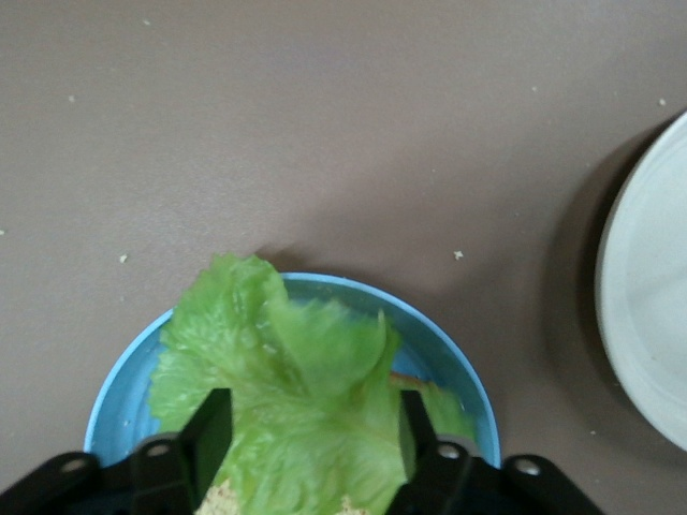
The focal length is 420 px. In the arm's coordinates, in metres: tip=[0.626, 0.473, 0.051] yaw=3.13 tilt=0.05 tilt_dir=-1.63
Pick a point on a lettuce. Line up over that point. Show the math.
Lettuce: pixel (291, 386)
Where the gripper would land: (320, 399)
Offset right in the picture ≈ -0.012 m
Offset up in the picture ≈ 0.006 m
Picture right, in the arm's axes = (cos(yaw), sin(yaw)) = (cos(3.13), sin(3.13)) = (-1.000, 0.012)
Picture up, in the arm's axes = (-sin(yaw), cos(yaw)) = (-0.012, -1.000)
Move = offset right × picture right + offset up × picture up = -0.012 × (-1.000, 0.012) + 0.006 × (-0.012, -1.000) = (0.012, -0.006) m
New position = tip + move = (0.626, 0.473) + (0.012, -0.006) = (0.638, 0.467) m
Distance to move = √(0.012² + (-0.006)²) = 0.013 m
Lined up already (within 0.02 m)? 0.013 < 0.02, so yes
